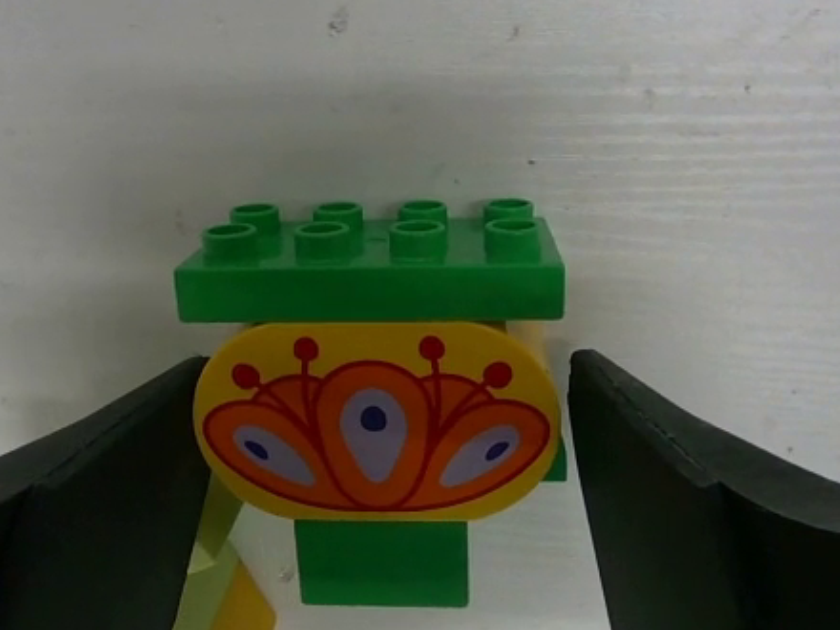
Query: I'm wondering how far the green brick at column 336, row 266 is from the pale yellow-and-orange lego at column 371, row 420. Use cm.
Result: 2.6 cm
